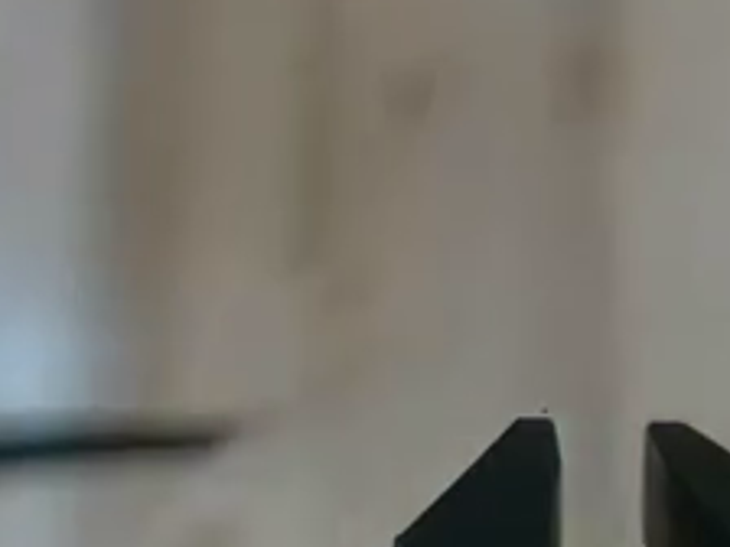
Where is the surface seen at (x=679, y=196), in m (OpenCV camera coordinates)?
(0.106, -0.026, 0.346)

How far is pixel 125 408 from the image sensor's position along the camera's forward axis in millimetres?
440

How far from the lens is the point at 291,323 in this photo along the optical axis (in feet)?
1.346

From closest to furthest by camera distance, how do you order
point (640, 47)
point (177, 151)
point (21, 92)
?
point (640, 47)
point (177, 151)
point (21, 92)

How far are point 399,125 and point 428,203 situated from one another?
0.110ft

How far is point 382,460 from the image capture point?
0.383 meters

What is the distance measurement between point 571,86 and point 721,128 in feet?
0.186

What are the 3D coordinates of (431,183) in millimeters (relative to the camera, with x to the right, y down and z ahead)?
(26, -33, 392)

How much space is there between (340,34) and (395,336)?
0.405 feet

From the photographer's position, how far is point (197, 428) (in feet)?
1.385

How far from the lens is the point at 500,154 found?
38.0cm

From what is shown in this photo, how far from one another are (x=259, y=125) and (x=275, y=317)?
0.079 m

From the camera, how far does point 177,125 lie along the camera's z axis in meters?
0.451

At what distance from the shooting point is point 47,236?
1.555 ft

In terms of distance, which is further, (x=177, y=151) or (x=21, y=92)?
(x=21, y=92)

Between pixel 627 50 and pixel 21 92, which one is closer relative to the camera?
pixel 627 50

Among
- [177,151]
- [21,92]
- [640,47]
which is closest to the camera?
[640,47]

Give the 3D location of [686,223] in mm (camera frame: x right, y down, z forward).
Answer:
(108, -17, 344)

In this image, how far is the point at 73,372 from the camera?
456mm

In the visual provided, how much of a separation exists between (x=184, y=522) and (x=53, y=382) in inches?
3.47

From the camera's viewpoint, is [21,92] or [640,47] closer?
[640,47]

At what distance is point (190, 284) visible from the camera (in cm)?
43.4

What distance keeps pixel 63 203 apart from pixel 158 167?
0.050m
